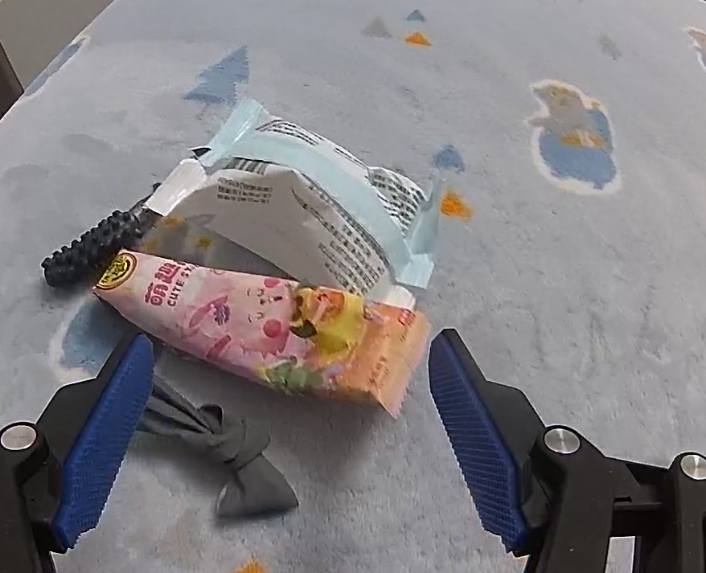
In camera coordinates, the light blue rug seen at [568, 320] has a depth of 19.1 centimeters.
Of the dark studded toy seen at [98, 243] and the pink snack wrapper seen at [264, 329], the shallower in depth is the pink snack wrapper.
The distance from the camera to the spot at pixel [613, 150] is 24.0 centimeters.
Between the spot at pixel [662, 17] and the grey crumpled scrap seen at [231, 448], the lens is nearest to the grey crumpled scrap seen at [231, 448].
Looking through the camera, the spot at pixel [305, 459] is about 16.2 centimeters away.
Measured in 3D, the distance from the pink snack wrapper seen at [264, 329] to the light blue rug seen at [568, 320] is 12.2 centimeters.
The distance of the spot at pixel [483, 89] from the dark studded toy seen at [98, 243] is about 21.7 centimeters.
